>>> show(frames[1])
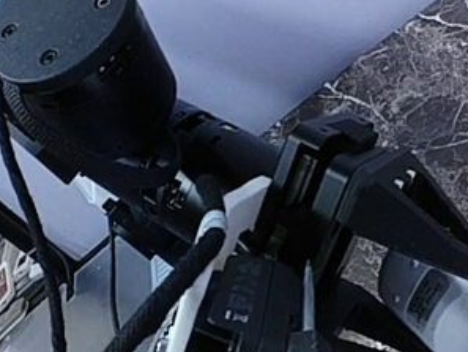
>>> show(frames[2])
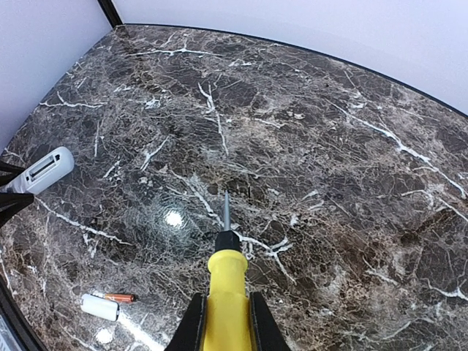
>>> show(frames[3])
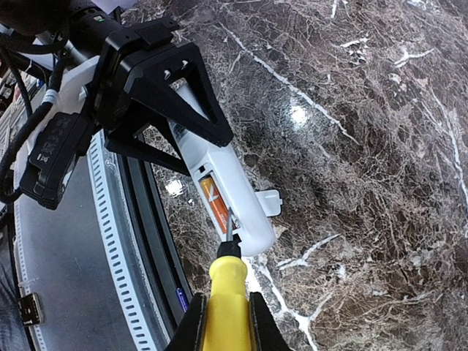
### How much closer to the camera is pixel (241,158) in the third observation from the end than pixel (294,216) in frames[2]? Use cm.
8.3 cm

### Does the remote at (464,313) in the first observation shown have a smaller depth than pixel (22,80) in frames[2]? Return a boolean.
true

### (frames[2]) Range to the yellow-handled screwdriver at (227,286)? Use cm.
9.4 cm

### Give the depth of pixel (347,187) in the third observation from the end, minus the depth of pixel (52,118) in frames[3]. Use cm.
6.4 cm

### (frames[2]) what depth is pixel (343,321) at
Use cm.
23.5 cm

